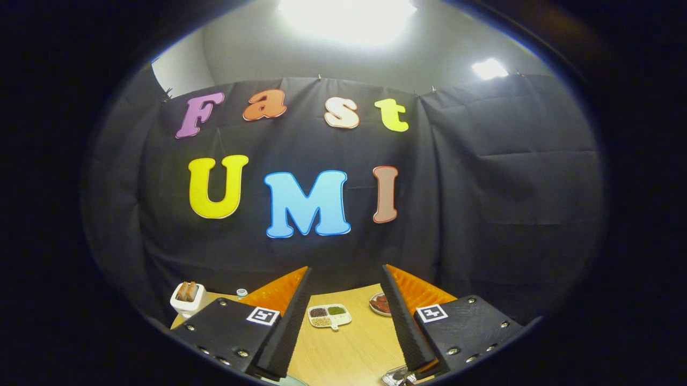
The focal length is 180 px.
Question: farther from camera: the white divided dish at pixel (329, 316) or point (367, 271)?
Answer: point (367, 271)

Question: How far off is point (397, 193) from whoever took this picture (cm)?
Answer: 86.7

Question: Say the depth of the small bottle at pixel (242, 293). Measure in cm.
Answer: 38.5

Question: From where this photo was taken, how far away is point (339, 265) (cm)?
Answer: 74.7

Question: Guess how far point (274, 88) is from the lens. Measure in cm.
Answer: 61.8

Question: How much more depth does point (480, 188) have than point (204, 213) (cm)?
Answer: 17.7

